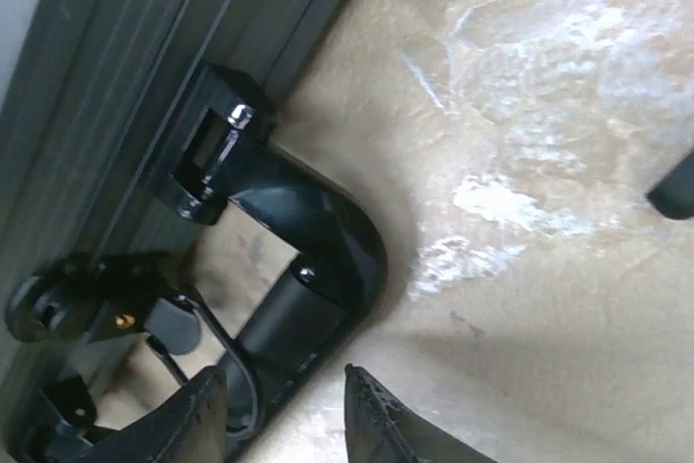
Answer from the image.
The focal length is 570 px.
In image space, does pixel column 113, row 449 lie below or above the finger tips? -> In the 2D image, pixel column 113, row 449 is below the finger tips.
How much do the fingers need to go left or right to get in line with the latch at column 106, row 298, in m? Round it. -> My estimate is 0.05 m to the left.
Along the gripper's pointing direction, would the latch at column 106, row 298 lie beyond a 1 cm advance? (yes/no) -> yes
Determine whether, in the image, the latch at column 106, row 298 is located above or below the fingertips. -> In the image, the latch at column 106, row 298 is above the fingertips.
